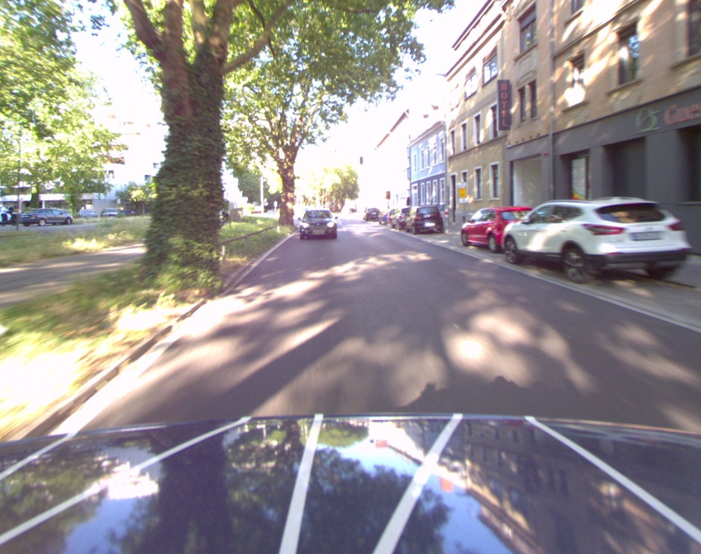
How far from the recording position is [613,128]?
13360 millimetres

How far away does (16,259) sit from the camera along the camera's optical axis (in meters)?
9.29

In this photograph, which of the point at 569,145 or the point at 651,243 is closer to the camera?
the point at 651,243

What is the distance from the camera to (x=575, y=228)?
8.30 meters

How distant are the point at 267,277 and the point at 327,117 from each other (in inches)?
1091

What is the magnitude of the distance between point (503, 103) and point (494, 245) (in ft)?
34.7

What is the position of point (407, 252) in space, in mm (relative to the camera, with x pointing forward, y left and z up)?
(14342, -1908, 899)

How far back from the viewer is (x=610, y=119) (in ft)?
44.0

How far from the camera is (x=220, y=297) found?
24.8 feet

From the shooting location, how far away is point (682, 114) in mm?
10886

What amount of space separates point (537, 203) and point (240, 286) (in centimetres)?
1740

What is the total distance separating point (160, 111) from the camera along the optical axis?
6690 millimetres

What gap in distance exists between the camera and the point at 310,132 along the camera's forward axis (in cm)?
3121

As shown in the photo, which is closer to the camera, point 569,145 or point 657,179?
point 657,179

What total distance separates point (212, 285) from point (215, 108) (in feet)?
10.9

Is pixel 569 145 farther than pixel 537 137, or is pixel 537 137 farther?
pixel 537 137

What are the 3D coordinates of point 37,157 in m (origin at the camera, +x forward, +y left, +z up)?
(37.90, 31.92, 11.99)

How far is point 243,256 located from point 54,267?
15.9 feet

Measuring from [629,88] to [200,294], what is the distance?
13850mm

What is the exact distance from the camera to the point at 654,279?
27.4ft

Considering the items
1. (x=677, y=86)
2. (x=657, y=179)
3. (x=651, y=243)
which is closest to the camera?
(x=651, y=243)

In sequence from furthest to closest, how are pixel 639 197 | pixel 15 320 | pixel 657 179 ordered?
pixel 639 197 > pixel 657 179 > pixel 15 320

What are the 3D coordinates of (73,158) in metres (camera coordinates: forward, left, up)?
(43.34, 32.00, 13.49)
